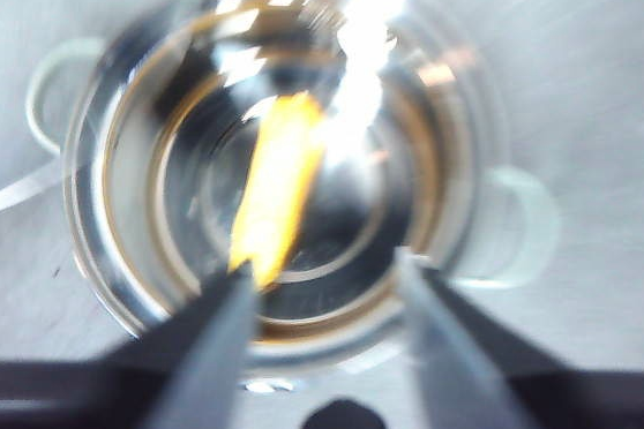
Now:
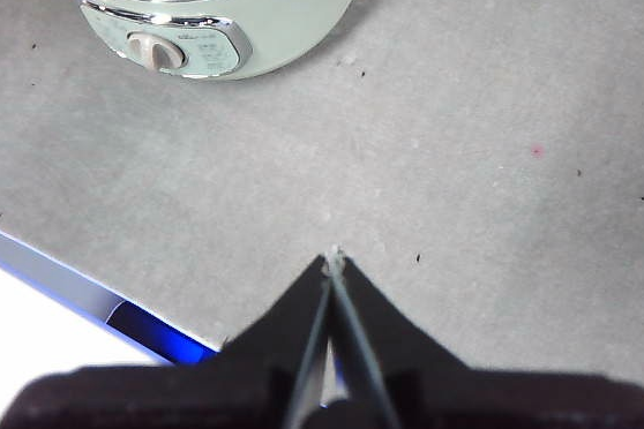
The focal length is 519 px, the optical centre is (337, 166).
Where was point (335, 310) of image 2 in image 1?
on the gripper
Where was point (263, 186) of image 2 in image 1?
out of view
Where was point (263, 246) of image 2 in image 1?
out of view
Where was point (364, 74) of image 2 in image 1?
hidden
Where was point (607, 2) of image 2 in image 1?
out of view
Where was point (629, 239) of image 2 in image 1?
out of view
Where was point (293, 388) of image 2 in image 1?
on the gripper
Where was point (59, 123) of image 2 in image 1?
hidden
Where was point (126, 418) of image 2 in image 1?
on the gripper
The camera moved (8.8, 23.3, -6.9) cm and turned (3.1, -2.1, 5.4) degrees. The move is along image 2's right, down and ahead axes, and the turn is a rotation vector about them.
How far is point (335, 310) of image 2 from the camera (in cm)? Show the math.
Same point in image 1: it moves with the camera, so can't triangulate
Depth by eye ≈ 11.2 cm
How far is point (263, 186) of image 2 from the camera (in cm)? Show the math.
Same point in image 1: out of view, so can't triangulate
Depth by eye ≈ 43.6 cm
